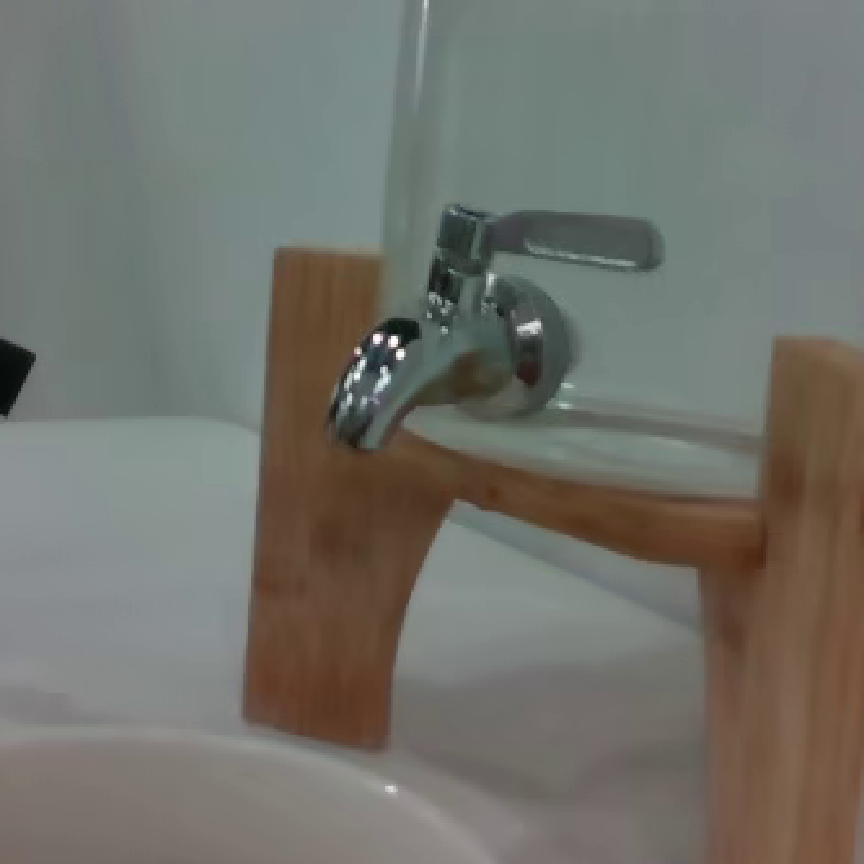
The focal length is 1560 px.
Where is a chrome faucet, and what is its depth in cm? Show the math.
Location: (487, 345)
Edge pixels: (429, 280), (560, 386)
Size in pixels = √((560 - 429)² + (386 - 280)²) = 169 px
Actual size ≈ 3.9 cm
Depth = focal length × actual size / size in pixels = 1560 × 3.9 / 169 = 36.0 cm
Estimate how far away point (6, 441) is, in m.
0.828
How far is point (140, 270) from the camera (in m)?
0.885
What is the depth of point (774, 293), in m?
0.351
